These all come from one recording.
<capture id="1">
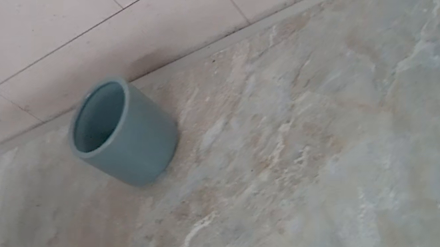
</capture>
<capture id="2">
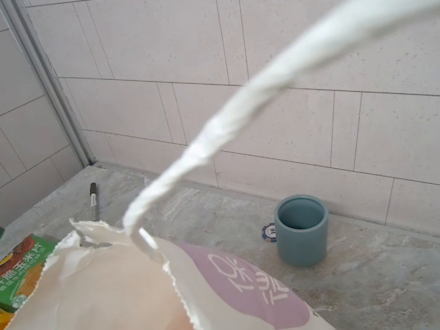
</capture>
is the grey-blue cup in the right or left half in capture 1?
left
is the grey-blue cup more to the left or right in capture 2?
right
